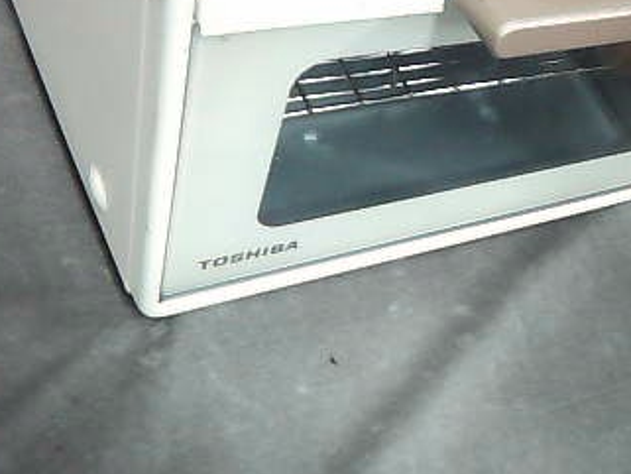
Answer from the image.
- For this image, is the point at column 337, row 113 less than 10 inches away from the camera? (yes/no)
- no
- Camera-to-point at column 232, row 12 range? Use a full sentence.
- The image puts the point at column 232, row 12 at a depth of 9.5 inches.
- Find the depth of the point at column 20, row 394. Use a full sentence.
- Measured from the camera, the point at column 20, row 394 is 14.3 inches away.
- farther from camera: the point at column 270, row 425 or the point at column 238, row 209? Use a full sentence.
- Between the point at column 270, row 425 and the point at column 238, row 209, the one lying at greater depth is the point at column 270, row 425.
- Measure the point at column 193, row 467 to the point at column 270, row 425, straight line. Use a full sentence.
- The actual distance between the point at column 193, row 467 and the point at column 270, row 425 is close to 1.4 inches.
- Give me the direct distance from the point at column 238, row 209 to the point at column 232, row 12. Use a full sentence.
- The point at column 238, row 209 and the point at column 232, row 12 are 3.9 inches apart.
